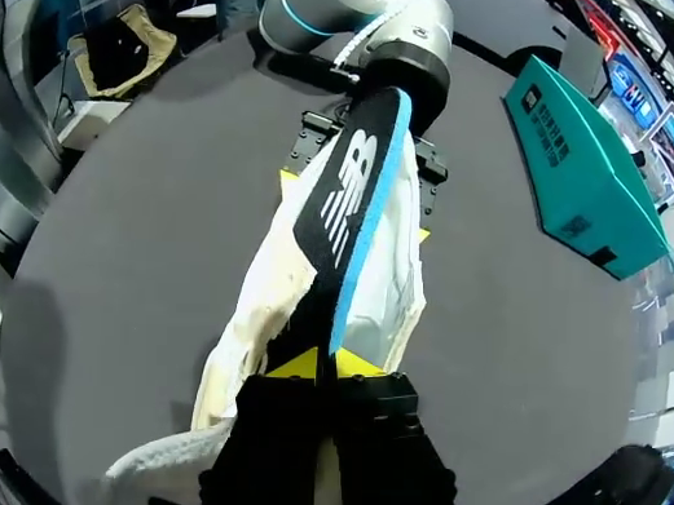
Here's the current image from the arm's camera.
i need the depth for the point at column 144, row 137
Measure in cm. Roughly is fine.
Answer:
25 cm
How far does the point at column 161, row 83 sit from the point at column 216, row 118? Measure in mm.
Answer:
163 mm
